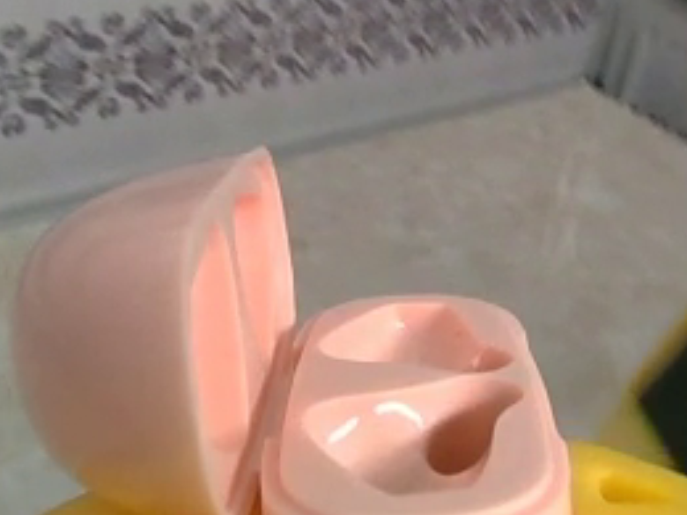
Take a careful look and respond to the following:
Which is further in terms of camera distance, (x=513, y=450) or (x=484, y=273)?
(x=484, y=273)

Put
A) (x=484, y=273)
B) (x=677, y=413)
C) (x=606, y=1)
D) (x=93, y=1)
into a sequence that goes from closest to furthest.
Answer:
1. (x=677, y=413)
2. (x=93, y=1)
3. (x=484, y=273)
4. (x=606, y=1)

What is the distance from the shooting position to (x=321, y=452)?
0.229 feet

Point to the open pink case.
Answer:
(418, 489)

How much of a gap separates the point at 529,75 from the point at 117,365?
85.4cm

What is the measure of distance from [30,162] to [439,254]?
0.251 m

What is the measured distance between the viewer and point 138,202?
74 mm

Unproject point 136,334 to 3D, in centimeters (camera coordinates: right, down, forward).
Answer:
(-1.2, 0.4, 6.3)

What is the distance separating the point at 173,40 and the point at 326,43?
0.123 metres

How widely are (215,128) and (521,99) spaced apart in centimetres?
28.4

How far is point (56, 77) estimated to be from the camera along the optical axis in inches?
23.94

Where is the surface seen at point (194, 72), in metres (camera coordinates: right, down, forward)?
(-0.095, -0.119, 0.665)

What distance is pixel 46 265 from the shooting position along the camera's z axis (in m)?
0.069

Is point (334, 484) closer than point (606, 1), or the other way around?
point (334, 484)

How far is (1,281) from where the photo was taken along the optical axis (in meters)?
0.563

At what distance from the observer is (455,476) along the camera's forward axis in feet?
0.248

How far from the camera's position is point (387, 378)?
8.0 centimetres

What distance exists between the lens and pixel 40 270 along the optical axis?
7.0 cm
